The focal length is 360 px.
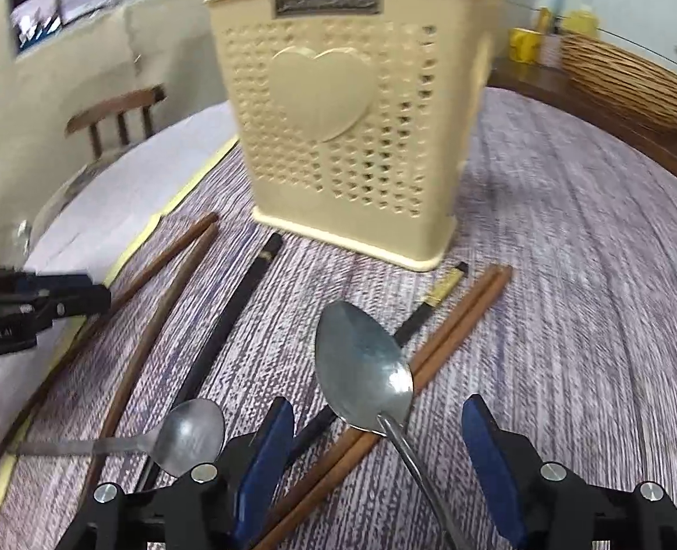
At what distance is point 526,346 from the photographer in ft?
0.524

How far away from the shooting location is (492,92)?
1.520ft

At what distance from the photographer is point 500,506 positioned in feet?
0.219

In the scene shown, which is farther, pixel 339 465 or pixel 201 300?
pixel 201 300

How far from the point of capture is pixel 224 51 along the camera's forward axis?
156mm

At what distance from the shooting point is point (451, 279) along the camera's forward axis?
7.35 inches

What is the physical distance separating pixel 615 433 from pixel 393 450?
0.109 metres

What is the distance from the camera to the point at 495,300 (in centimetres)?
18.1

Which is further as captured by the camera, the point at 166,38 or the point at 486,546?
the point at 166,38

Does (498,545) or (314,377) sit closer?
(498,545)

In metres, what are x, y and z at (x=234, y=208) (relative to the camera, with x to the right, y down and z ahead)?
(-0.077, -0.050, 0.255)

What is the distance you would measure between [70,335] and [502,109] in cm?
52.1

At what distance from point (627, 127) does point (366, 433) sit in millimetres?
674

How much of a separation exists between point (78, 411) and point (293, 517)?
0.131 m

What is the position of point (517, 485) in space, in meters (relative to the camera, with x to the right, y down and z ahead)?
(0.040, 0.047, 0.064)

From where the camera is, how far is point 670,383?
130 millimetres

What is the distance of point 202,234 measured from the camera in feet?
0.778

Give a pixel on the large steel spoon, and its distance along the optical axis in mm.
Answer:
[364, 366], 139 mm

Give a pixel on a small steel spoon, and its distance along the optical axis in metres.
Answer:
[190, 442], 0.135 metres
